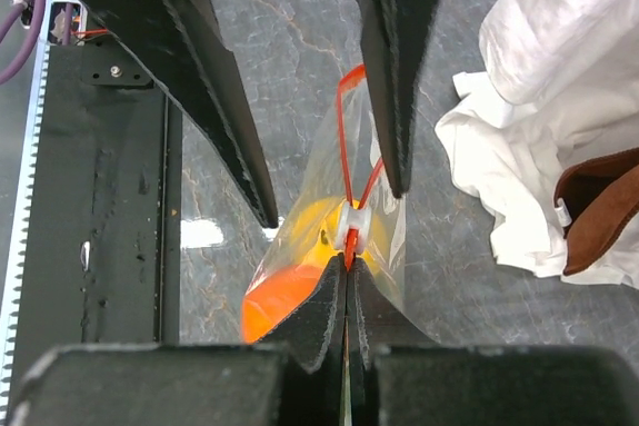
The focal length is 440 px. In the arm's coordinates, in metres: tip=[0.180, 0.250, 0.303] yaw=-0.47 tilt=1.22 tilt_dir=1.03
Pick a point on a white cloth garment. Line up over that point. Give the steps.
White cloth garment: at (630, 75)
Spot straight below the gripper: (291, 335)
Gap right in the picture ≈ 0.327 m
Gap up in the picture ≈ 0.251 m
Picture right, in the arm's axes = (cos(yaw), sin(yaw)) = (cos(-0.47), sin(-0.47)) = (0.892, -0.453)
Picture up, in the arm's axes = (-sin(yaw), cos(yaw)) = (0.453, 0.892)
Move = gap right * picture right + gap up * picture up = 0.327 * (0.892, -0.453) + 0.251 * (0.453, 0.892) = (0.405, 0.076) m
Goal = tip + move = (0.180, 0.250) + (0.405, 0.076) = (0.585, 0.326) m
Length of the move = sqrt(0.405^2 + 0.076^2) = 0.412 m
Lined up before moving (within 0.02 m)? 0.412 >= 0.02, so no
